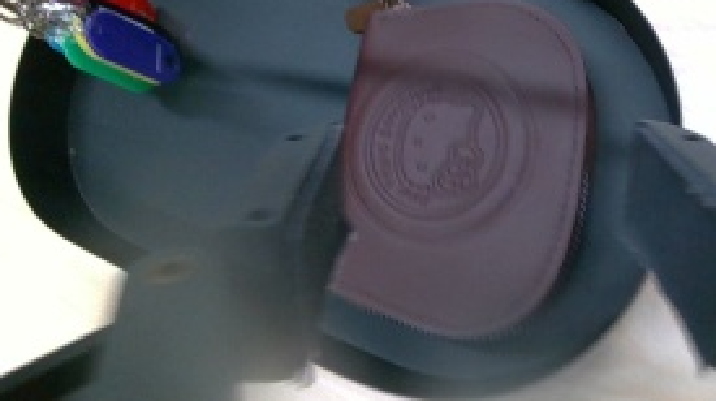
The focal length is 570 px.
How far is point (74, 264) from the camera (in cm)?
26.6
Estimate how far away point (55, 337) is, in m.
0.26
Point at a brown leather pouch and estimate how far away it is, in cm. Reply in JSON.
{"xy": [467, 139], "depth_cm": 17.7}
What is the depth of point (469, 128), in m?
0.18
